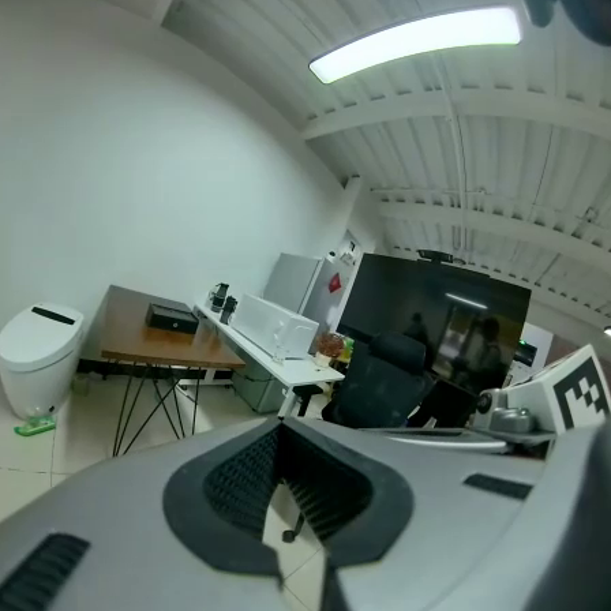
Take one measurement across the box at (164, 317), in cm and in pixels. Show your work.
True size ≈ 24.8 cm
Opposite edges: (146, 314), (197, 324)
Size in the image = sqrt((197 - 146)^2 + (324 - 314)^2) = 52 px
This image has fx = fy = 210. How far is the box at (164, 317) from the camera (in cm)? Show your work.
Depth = focal length * true size / size in the image = 210 * 24.8 / 52 = 100.2 cm
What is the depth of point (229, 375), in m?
2.058
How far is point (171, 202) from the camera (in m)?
1.279
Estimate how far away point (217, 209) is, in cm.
150.8
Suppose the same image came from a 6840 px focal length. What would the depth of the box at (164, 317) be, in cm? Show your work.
Depth = focal length * true size / size in the image = 6840 * 24.8 / 52 = 3262.2 cm
